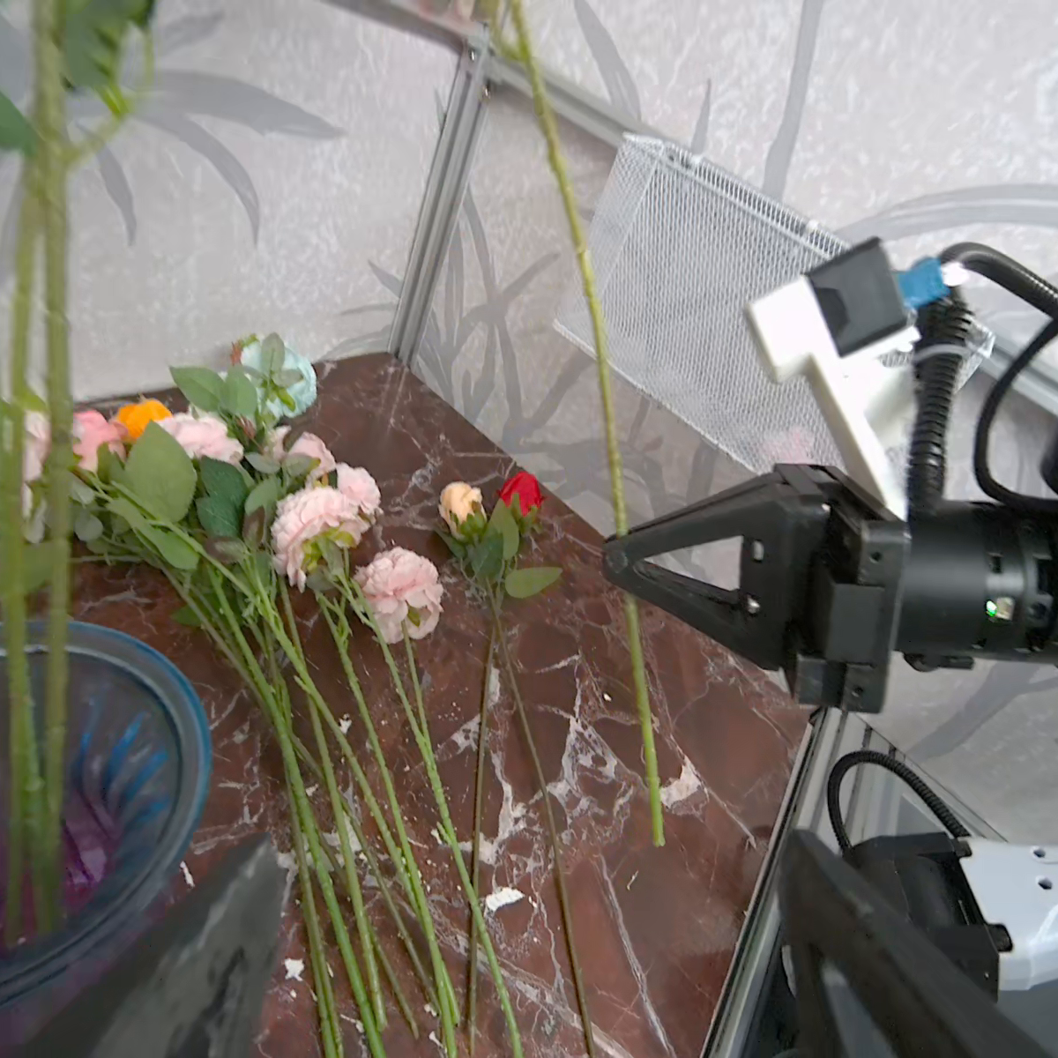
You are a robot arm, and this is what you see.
**Question:** If the pink flower near (399, 578) and the frilly pink bloom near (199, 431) are sorted by x with reverse=True, which ends up last, the frilly pink bloom or the pink flower near (399, 578)?
**Answer:** The frilly pink bloom

**Question:** Which side of centre, right or left, is the only one the frilly pink bloom is present in?
**Answer:** Left

**Question:** Is the claim 'the frilly pink bloom is nearer the camera than the red rose near (523, 494)' false?
**Answer:** No

**Question:** Dragging both straight at the camera, does the red rose near (523, 494) reach it before the frilly pink bloom?
**Answer:** No

